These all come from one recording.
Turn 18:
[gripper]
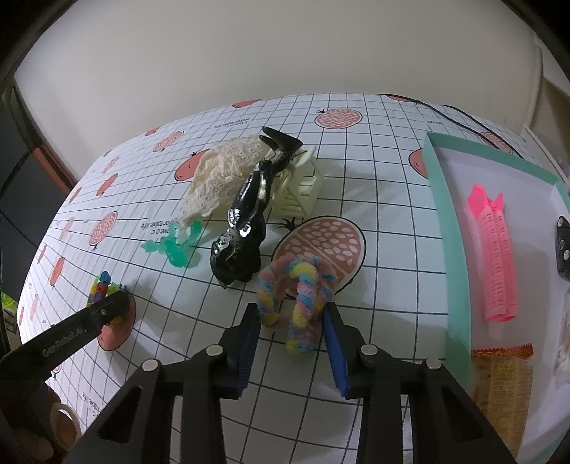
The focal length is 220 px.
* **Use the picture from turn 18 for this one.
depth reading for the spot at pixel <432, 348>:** 10.4 cm
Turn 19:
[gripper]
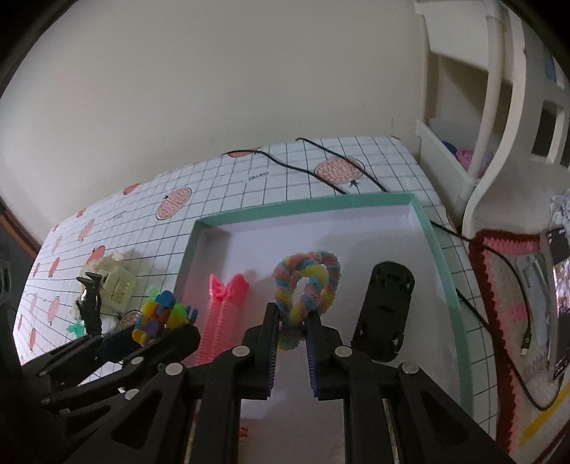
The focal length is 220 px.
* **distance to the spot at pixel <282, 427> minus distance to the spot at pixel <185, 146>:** -28.9 cm
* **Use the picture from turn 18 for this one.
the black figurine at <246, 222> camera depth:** 12.4 cm
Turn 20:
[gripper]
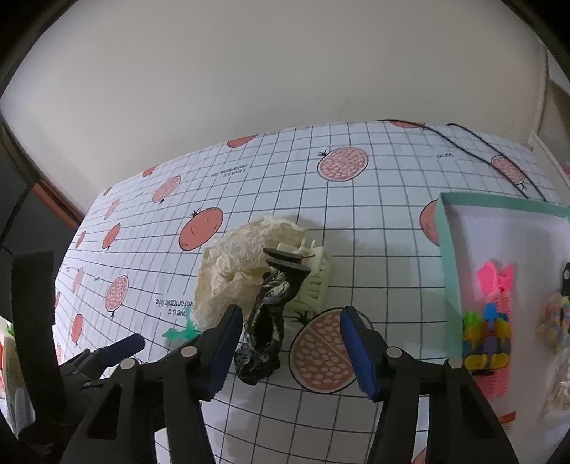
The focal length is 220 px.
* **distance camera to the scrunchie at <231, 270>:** 18.0 cm
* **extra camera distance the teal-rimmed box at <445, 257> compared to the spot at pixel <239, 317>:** 4.0 cm
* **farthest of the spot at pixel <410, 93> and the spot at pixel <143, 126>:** the spot at pixel <143, 126>
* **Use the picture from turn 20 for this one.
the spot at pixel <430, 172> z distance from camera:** 21.3 cm
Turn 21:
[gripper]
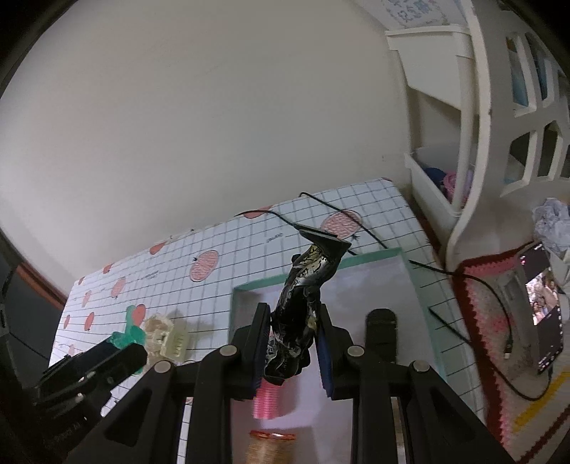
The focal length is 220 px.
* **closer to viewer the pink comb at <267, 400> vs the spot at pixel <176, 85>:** the pink comb at <267, 400>
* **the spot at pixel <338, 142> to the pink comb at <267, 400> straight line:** 45.8 cm
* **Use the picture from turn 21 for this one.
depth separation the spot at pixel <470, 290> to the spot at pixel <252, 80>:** 9.3 cm
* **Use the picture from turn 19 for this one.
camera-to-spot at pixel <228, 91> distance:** 32.3 cm
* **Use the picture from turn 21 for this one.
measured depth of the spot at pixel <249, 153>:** 42.3 cm
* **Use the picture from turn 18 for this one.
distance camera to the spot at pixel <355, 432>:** 8.9 cm
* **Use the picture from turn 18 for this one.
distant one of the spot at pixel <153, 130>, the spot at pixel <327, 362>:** the spot at pixel <153, 130>
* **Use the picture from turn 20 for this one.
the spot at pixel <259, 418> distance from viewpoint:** 13.9 cm
